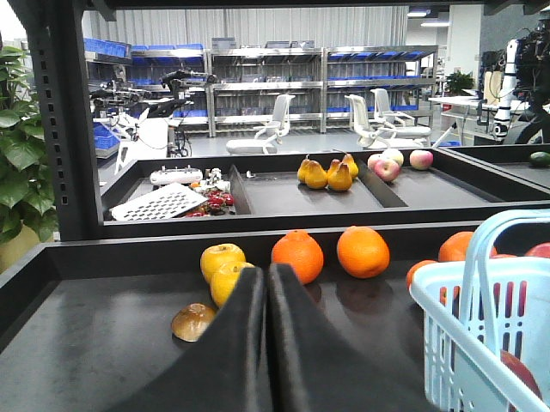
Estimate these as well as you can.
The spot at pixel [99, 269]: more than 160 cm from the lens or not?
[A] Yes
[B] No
B
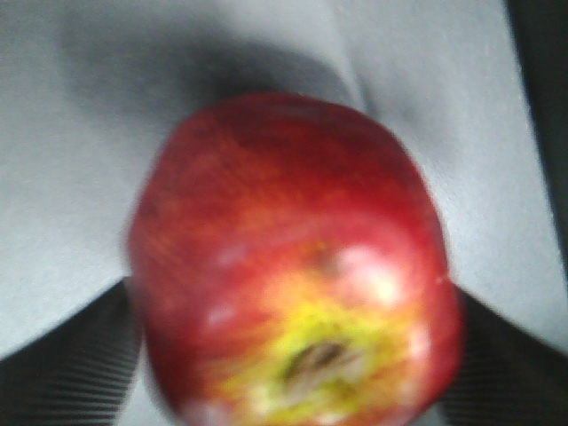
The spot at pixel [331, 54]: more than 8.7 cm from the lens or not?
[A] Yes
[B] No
A
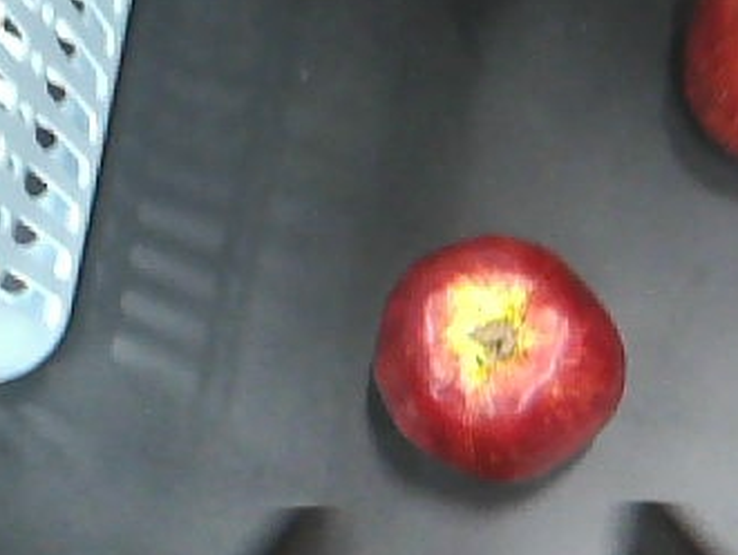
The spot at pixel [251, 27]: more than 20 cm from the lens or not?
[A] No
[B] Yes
B
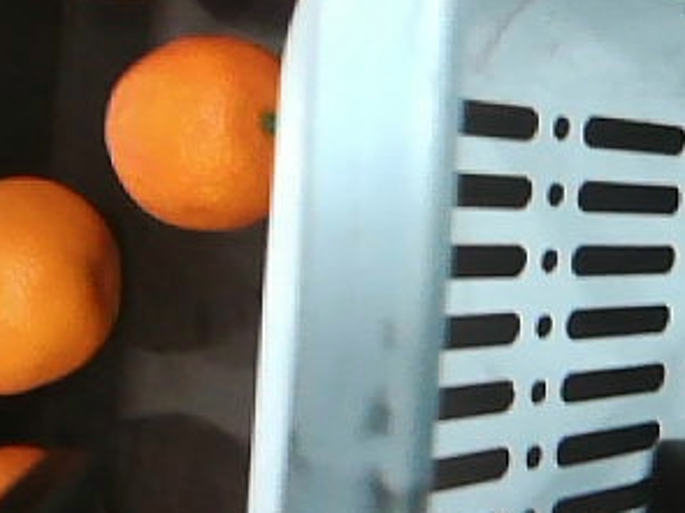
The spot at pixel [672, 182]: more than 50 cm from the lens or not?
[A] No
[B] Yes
A
